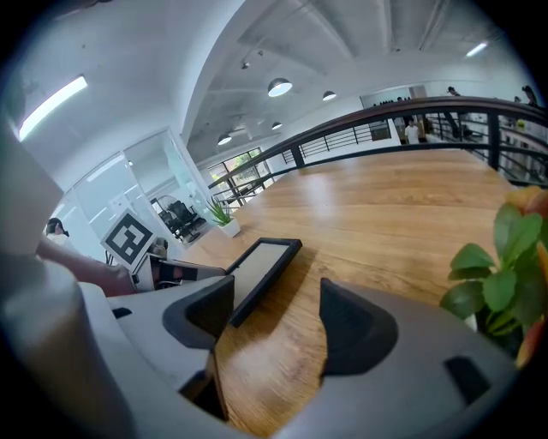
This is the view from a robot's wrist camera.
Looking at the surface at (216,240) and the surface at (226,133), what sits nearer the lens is the surface at (216,240).
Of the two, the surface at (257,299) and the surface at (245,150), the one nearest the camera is the surface at (257,299).
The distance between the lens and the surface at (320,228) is 0.8ft.
